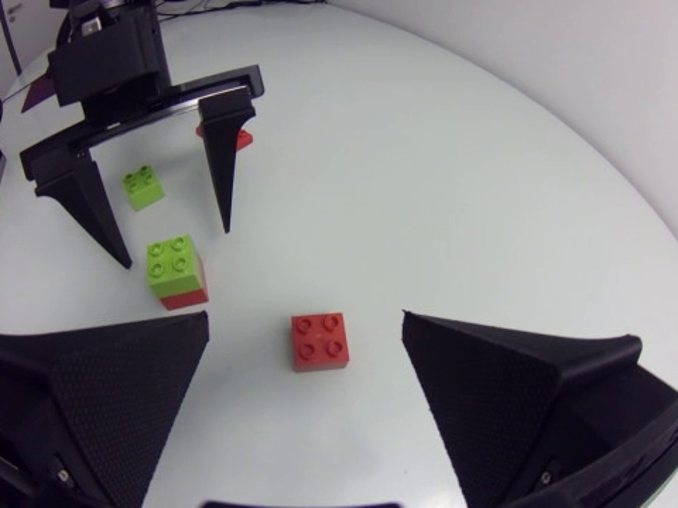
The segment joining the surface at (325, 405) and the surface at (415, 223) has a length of 16 centimeters.
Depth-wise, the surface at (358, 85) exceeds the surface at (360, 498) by 26 centimeters.
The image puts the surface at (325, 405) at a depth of 18 centimeters.
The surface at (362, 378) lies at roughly 19 centimeters from the camera.
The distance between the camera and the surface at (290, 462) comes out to 16 centimeters.
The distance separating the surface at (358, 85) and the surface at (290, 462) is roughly 44 centimeters.
